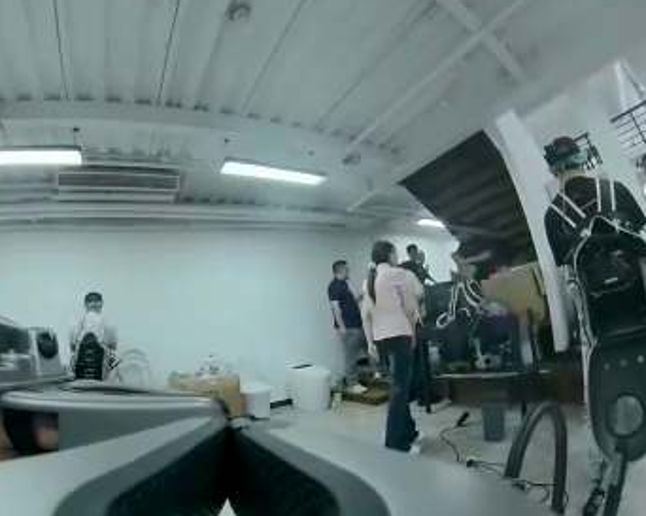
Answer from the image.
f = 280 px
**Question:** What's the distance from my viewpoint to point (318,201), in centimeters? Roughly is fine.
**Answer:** 439 cm

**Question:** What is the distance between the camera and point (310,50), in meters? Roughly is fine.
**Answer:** 1.90 m

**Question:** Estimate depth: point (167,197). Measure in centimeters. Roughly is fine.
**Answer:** 277 cm

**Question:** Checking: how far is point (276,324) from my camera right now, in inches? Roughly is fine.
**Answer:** 147 in

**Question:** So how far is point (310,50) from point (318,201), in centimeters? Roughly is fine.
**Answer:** 258 cm

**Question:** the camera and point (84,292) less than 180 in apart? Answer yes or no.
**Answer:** yes

